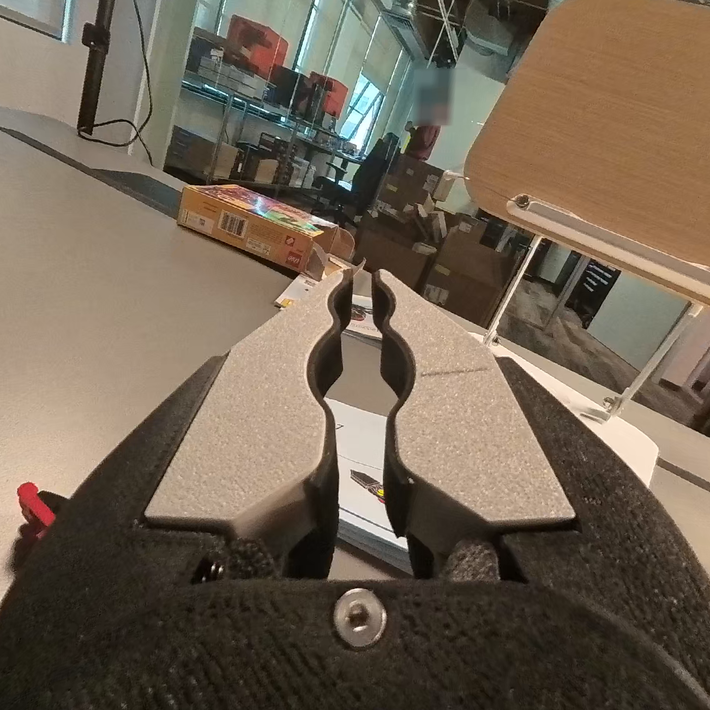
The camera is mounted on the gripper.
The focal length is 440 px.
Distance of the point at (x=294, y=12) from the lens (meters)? about 4.507 m
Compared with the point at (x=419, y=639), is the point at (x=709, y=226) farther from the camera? yep
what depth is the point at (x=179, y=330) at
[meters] about 0.304 m
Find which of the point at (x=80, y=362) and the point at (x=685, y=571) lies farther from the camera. the point at (x=80, y=362)
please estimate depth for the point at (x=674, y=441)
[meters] about 0.491 m
